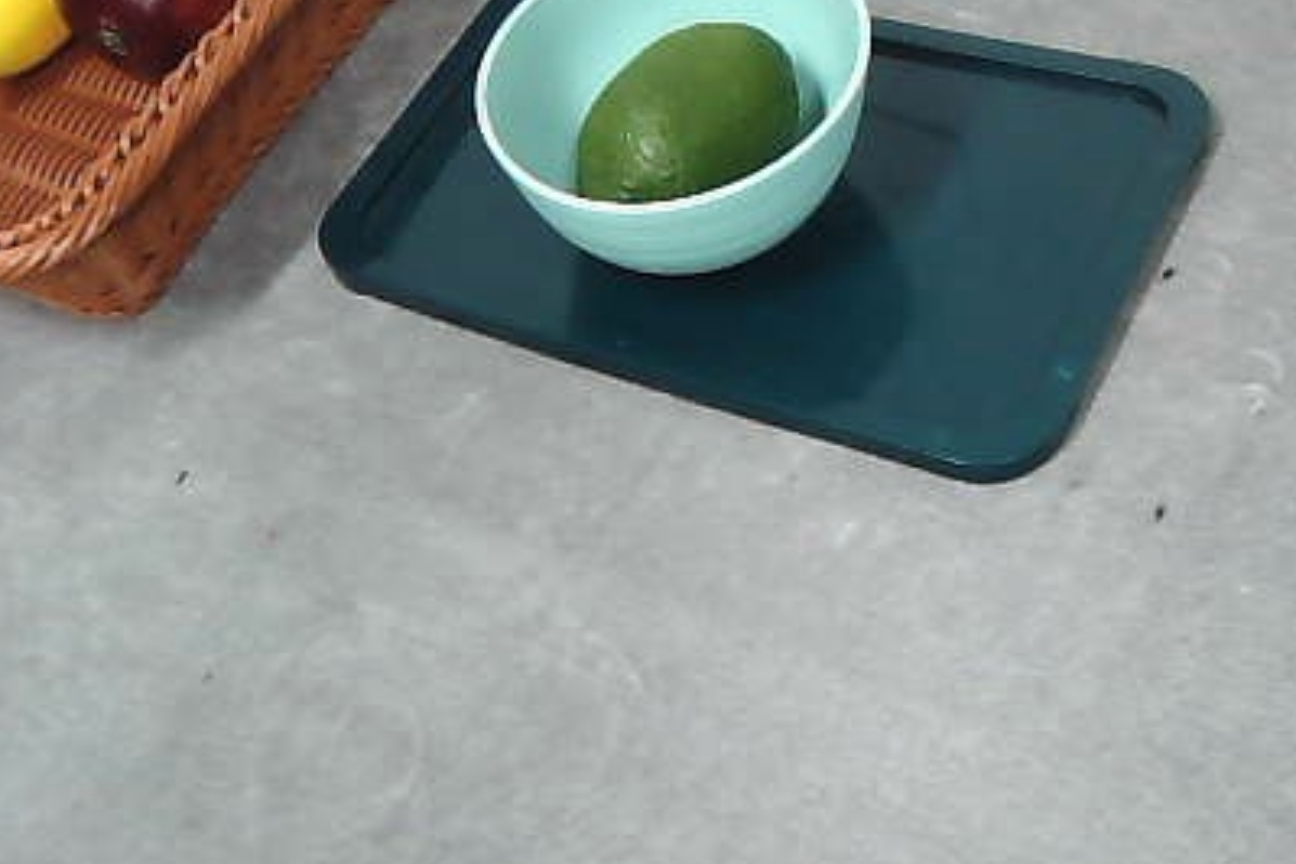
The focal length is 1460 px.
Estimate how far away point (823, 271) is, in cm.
46.2
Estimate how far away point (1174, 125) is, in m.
0.461
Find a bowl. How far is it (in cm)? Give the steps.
Position in the image: (531, 144)
Endpoints: (475, 100), (862, 100)
Size in pixels = 862 − 475 = 387 px
Actual size ≈ 11.4 cm
Depth = focal length × actual size / size in pixels = 1460 × 11.4 / 387 = 43.0 cm
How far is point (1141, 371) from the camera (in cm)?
42.7
